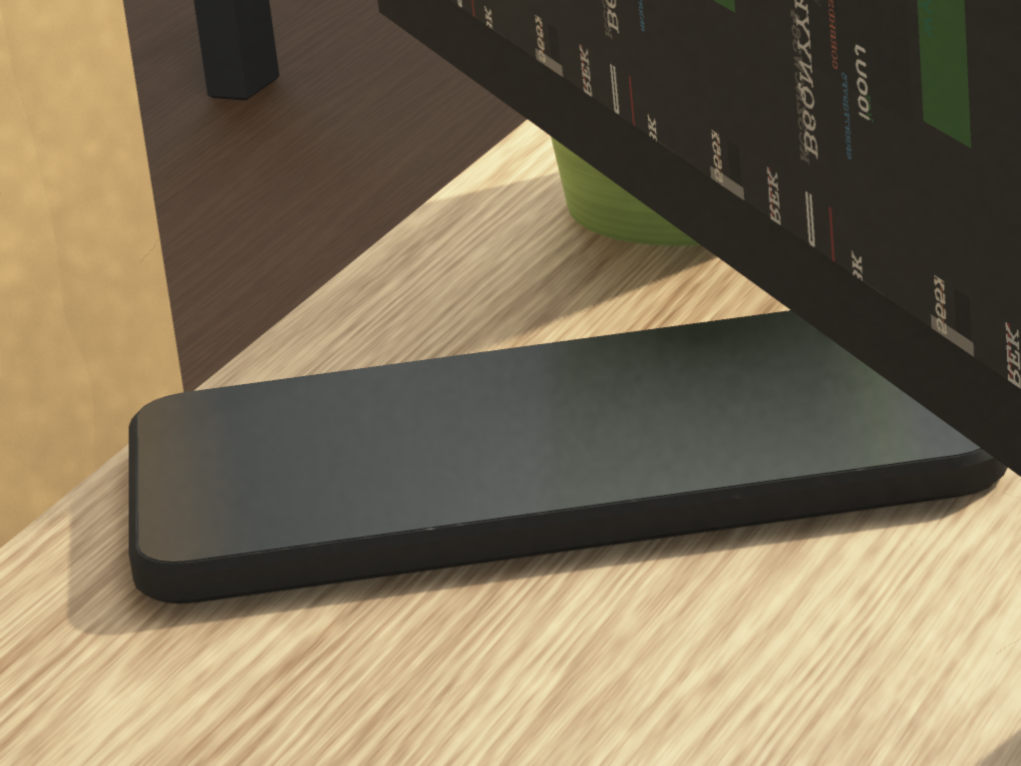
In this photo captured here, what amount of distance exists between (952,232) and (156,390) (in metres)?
0.733

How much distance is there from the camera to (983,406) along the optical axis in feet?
1.159

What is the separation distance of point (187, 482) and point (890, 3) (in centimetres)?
28.9

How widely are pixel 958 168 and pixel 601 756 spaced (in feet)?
0.665

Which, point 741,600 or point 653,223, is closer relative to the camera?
point 741,600

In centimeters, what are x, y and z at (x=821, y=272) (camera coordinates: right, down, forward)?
(3.6, -1.3, 38.4)

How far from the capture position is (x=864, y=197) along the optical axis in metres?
0.367

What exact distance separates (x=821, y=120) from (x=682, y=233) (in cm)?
34.1

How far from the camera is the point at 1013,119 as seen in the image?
330 mm

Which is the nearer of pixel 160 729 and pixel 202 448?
pixel 160 729

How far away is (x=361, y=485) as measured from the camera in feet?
1.987

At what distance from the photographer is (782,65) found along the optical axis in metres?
0.379

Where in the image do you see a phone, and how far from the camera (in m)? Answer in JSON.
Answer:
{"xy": [523, 456], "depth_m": 0.610}

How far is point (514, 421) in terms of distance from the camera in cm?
62.4

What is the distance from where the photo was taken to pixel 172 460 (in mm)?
624

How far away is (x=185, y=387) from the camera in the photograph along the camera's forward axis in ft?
9.754

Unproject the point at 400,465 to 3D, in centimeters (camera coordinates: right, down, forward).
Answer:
(-2.0, 1.5, 61.2)
